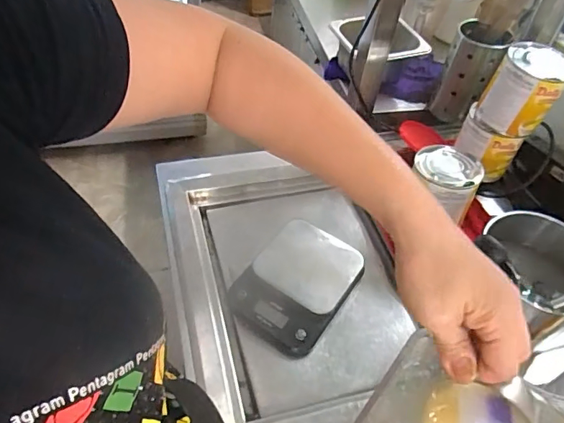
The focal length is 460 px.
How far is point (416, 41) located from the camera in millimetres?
1000

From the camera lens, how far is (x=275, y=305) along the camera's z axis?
0.67 metres

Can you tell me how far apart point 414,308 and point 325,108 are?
0.14 m

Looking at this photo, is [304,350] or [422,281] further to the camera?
[304,350]

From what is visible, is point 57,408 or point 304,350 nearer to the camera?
point 57,408

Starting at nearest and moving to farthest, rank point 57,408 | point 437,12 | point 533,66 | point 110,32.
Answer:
point 57,408, point 110,32, point 533,66, point 437,12

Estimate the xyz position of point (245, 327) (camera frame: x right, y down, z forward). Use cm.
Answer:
(-5.2, 16.5, 65.5)

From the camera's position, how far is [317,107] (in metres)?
0.32

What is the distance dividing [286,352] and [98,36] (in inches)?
19.38

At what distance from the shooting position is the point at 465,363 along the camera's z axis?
29.5 cm

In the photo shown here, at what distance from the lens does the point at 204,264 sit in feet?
2.32

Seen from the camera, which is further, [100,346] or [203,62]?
[203,62]

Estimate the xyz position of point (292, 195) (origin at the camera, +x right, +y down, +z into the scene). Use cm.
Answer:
(1.8, -2.9, 83.9)

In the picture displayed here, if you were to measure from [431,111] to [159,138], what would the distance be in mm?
1425

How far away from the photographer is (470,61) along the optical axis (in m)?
0.89

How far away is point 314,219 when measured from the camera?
81.1 centimetres

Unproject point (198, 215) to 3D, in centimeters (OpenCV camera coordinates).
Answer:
(-14.6, 0.7, 79.7)

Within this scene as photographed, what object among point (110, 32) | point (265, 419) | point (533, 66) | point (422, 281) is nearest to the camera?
point (110, 32)

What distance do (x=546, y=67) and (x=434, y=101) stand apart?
0.959 feet

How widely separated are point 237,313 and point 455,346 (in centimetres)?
40.8

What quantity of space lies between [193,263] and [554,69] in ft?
1.97

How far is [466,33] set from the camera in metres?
0.89

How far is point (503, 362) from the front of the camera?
281mm
